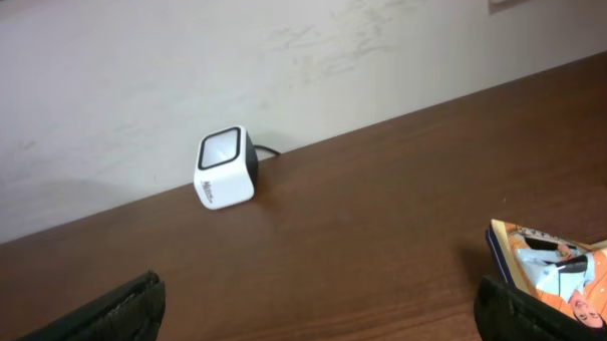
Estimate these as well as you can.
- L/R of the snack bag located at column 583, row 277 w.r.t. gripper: right
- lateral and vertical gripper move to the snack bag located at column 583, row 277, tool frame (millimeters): right 161, down 69
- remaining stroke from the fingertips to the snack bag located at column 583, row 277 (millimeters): 82
